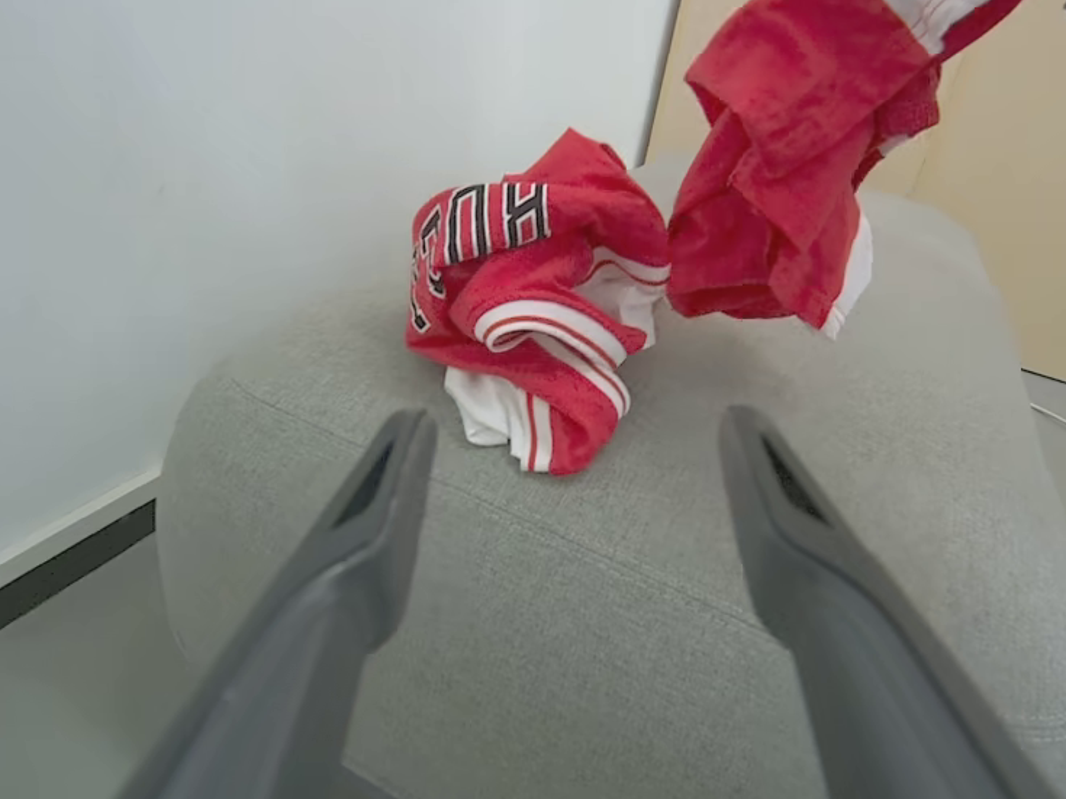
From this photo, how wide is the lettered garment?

0.144 m

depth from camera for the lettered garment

0.361 m

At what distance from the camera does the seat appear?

0.331 m

